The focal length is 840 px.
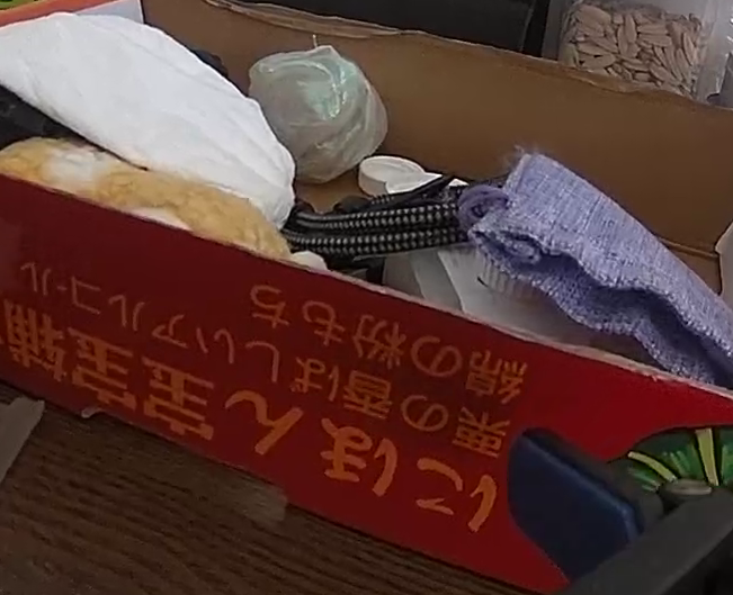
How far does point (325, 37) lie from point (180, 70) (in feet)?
0.396

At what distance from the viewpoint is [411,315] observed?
0.164 metres

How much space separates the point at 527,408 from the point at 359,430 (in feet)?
0.128

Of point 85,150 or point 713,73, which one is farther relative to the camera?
point 713,73

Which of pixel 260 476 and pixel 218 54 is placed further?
pixel 218 54

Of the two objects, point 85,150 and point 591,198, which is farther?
point 591,198

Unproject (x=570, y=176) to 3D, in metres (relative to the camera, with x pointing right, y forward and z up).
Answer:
(0.066, 0.263, 0.038)

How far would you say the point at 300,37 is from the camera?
0.386m

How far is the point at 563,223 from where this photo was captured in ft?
0.706

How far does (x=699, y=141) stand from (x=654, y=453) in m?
0.227

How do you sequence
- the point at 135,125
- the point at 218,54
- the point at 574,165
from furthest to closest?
the point at 218,54 → the point at 574,165 → the point at 135,125

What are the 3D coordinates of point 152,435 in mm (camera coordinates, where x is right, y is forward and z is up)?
(-57, 220, -38)

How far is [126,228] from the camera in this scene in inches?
7.01

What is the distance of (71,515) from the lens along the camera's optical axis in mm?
192

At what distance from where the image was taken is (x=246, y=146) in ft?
0.897

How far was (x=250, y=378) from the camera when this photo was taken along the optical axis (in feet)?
0.616

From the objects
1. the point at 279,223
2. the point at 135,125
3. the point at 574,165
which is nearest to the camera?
the point at 135,125

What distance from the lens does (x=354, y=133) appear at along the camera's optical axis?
35.2cm

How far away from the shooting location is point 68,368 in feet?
0.686

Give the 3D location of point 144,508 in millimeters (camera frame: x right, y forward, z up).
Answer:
(-54, 199, -53)

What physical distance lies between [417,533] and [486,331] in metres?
0.061

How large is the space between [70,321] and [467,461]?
4.04 inches

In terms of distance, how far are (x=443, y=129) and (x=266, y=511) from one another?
0.755ft
